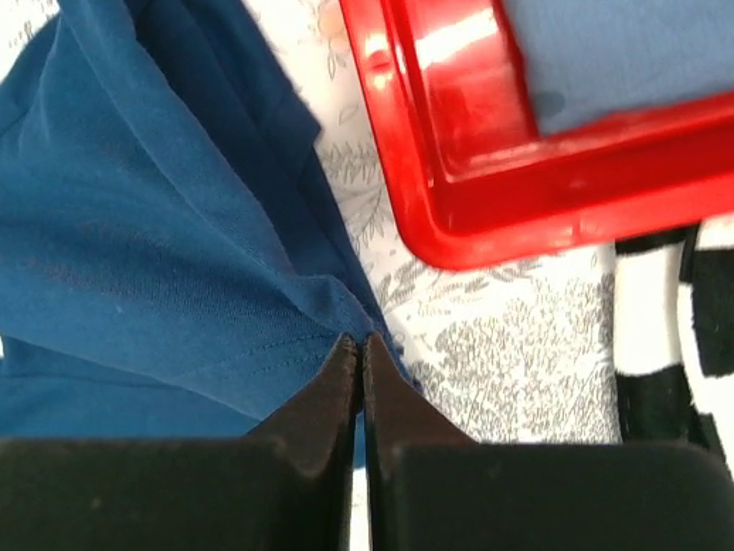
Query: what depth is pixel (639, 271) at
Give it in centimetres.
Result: 24.1 cm.
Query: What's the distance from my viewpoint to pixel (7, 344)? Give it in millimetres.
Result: 291 mm.
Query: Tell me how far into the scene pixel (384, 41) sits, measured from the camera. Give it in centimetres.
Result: 17.4 cm.
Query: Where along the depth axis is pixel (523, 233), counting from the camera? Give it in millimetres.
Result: 187 mm.
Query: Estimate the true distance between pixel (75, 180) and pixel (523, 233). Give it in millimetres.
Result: 188 mm.
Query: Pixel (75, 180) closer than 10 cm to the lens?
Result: Nope.
